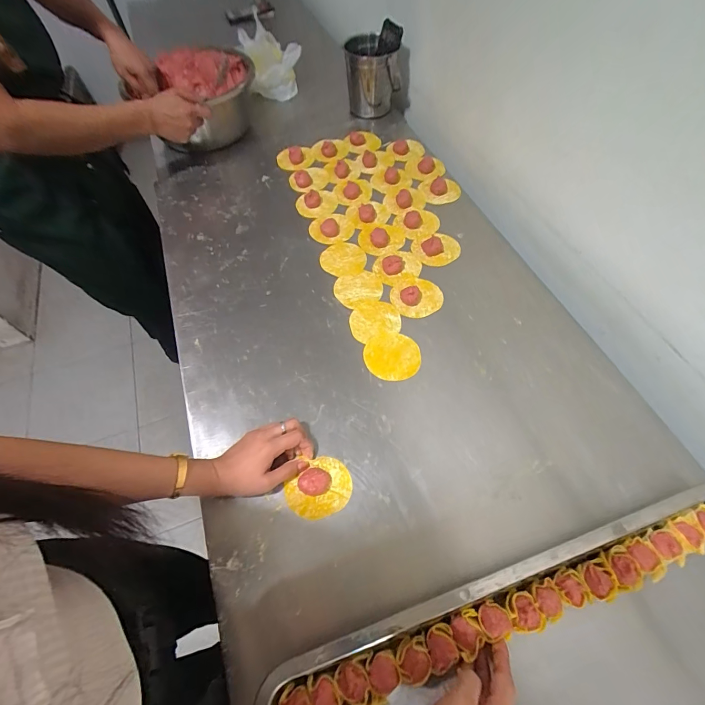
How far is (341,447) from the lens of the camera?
0.50 metres

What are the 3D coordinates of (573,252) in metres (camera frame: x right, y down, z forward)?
(0.372, -0.168, 0.628)

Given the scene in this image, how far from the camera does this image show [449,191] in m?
0.75

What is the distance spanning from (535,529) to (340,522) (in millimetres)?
233

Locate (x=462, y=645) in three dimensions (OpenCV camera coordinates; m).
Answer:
(0.106, 0.284, 0.362)

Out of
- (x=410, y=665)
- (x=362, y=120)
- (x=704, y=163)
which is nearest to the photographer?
(x=410, y=665)

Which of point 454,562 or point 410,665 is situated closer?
point 410,665

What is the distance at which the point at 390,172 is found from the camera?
780mm

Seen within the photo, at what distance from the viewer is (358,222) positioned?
71.5 centimetres

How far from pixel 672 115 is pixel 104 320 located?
5.863 ft

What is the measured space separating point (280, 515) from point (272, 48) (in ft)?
3.29

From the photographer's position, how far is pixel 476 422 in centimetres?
50.0

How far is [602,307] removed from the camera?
60.5 centimetres

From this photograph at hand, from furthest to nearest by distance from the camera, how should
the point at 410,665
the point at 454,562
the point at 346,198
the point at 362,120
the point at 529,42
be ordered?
the point at 362,120 > the point at 346,198 > the point at 529,42 > the point at 454,562 > the point at 410,665

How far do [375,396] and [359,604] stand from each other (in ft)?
0.81

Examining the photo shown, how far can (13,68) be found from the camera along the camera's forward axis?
0.61m

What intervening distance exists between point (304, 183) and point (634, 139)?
56.1 cm

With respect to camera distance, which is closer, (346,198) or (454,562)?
(454,562)

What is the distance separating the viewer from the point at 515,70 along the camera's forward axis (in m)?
0.60

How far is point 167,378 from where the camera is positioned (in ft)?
5.18

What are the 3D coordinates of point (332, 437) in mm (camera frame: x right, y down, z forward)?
(-27, 116, 511)

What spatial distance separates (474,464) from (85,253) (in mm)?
906

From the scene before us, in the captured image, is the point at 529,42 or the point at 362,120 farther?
the point at 362,120
